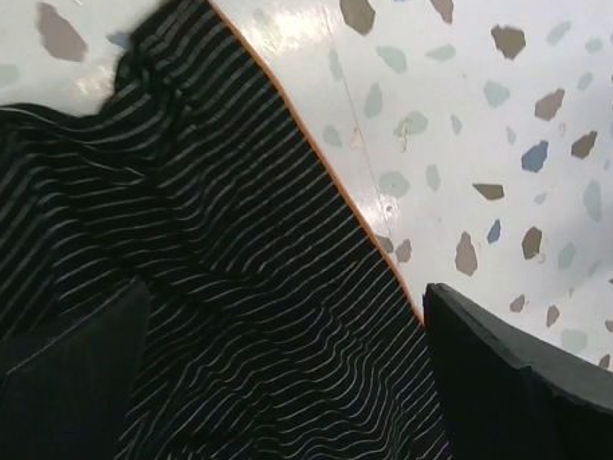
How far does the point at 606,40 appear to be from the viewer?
255 mm

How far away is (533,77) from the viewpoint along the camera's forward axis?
0.242m

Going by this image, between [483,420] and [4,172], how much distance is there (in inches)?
5.91

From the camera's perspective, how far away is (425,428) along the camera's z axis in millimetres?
232

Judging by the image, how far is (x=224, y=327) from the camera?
7.42 inches

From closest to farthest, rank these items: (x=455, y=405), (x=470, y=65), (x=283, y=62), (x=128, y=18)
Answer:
(x=455, y=405) < (x=128, y=18) < (x=283, y=62) < (x=470, y=65)

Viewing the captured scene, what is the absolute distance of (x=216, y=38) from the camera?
0.181 m

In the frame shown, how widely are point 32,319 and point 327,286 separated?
4.11 inches

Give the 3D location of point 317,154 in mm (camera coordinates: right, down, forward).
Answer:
(4, -30, 205)

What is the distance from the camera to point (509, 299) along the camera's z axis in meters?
0.255

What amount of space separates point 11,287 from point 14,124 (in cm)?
5.0

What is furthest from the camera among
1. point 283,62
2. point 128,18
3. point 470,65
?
point 470,65

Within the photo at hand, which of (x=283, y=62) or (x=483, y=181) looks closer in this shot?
(x=283, y=62)

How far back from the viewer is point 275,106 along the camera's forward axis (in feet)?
0.635

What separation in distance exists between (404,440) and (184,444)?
93 mm

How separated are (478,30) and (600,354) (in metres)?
0.186

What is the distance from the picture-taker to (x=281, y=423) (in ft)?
0.659

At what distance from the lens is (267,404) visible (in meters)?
0.203

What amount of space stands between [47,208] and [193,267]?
1.97 inches

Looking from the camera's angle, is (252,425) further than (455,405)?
Yes

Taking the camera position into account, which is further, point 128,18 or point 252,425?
point 252,425

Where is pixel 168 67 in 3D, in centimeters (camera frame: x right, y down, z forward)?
(-4.6, -5.4, 17.3)

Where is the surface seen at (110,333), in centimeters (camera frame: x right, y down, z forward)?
(-4.5, 2.4, 12.1)
